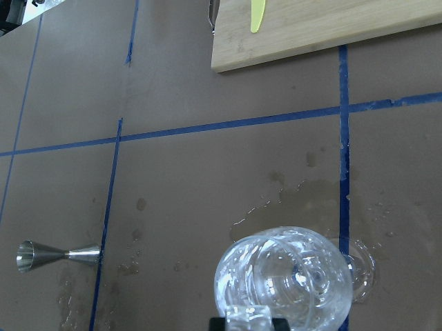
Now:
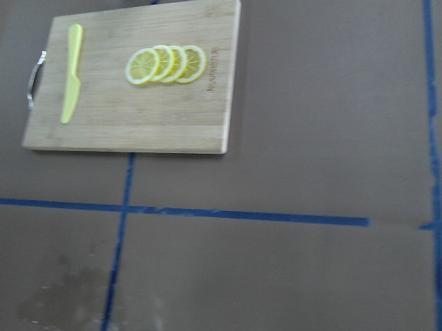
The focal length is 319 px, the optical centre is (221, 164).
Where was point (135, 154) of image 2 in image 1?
[346, 47]
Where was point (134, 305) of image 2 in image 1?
[380, 216]
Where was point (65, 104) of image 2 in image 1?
[252, 13]
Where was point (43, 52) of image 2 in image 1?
out of view
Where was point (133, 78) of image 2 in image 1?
out of view
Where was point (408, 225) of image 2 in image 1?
out of view
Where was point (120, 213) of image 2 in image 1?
[340, 115]
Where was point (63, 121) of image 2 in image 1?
[252, 30]
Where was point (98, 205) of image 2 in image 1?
[308, 112]
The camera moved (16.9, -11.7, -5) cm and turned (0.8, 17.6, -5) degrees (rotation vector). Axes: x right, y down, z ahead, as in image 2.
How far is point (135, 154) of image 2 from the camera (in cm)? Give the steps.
Match in image 1: (346, 47)
Lens distortion: small
With the camera's turn undone = (346, 47) rotated by (-0.8, -17.6, 5) degrees = (251, 66)
Disparity in x = 251 - 135 = 116 px
Pixels from centre = 251 - 221 = 30 px
Depth = (focal length × move right - pixels from centre × move ahead) / disparity = (319 × 16.9 - 30 × (-5)) / 116 = (5391.1 - (-150)) / 116 = 5541.1 / 116 = 47.8 cm
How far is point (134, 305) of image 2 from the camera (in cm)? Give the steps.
Match in image 1: (380, 216)
Lens distortion: small
With the camera's turn undone = (380, 216) rotated by (-0.8, -17.6, 5) degrees = (267, 224)
Disparity in x = 267 - 134 = 133 px
Pixels from centre = 267 - 221 = 46 px
Depth = (focal length × move right - pixels from centre × move ahead) / disparity = (319 × 16.9 - 46 × (-5)) / 133 = (5391.1 - (-230)) / 133 = 5621.1 / 133 = 42.3 cm
